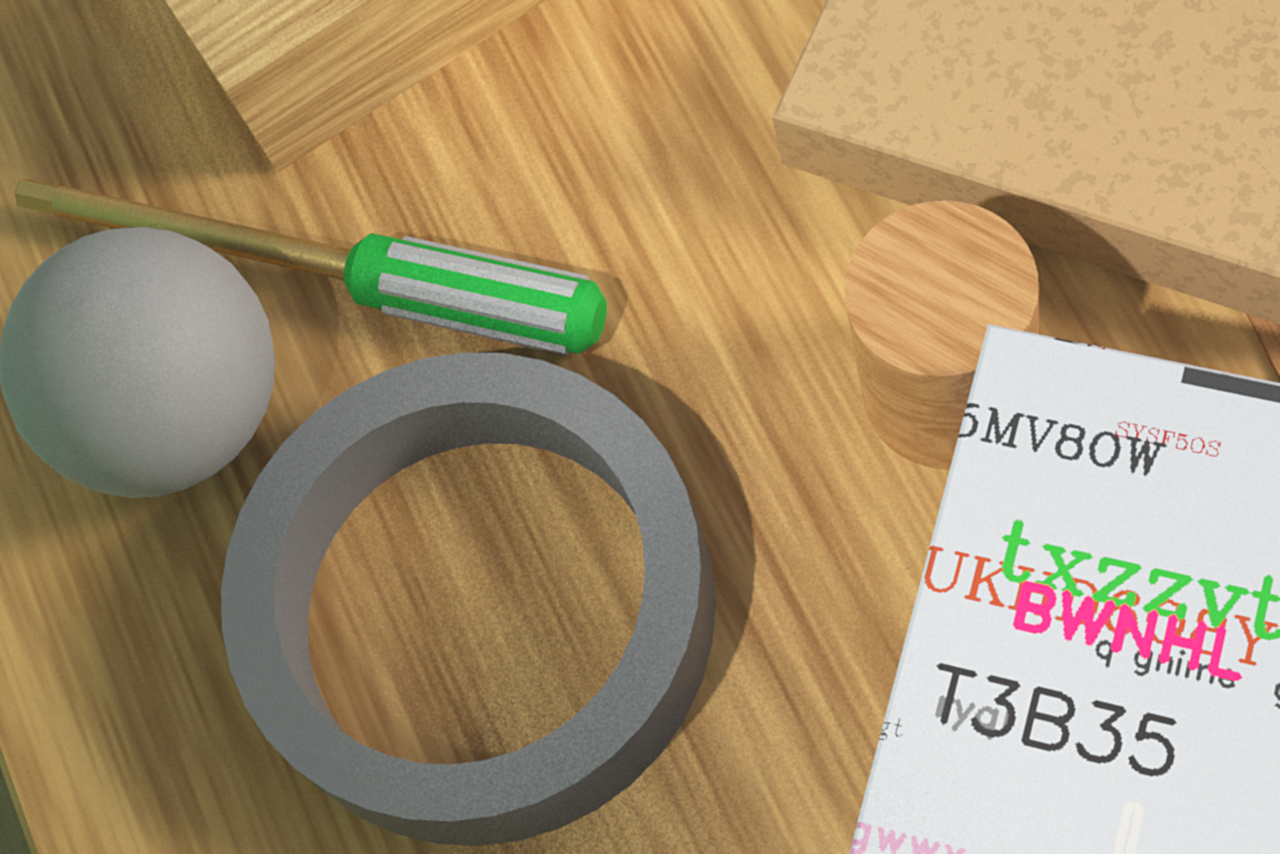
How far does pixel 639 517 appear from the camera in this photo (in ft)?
1.548

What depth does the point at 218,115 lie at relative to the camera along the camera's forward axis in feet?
1.806

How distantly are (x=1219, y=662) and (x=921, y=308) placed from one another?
93mm

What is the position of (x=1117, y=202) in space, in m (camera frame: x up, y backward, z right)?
(0.046, -0.480, 0.097)

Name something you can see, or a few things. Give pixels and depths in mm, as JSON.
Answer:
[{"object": "screwdriver", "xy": [381, 272], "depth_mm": 510}, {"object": "cylinder", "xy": [932, 318], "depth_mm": 449}]

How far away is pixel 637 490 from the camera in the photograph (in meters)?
0.474

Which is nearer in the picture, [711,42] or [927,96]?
[927,96]

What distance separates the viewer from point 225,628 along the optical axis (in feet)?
1.565

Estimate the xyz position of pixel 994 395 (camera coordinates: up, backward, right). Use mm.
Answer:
(6, -421, 63)

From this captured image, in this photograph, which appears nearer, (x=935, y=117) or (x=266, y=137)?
(x=935, y=117)

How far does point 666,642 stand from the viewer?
0.462 metres

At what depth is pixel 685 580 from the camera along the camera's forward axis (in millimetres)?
466

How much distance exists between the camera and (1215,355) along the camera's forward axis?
49.1 cm

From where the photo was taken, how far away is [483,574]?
499mm

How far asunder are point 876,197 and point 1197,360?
0.256 ft

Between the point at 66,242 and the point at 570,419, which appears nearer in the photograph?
the point at 570,419

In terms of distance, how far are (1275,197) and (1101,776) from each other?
142 millimetres
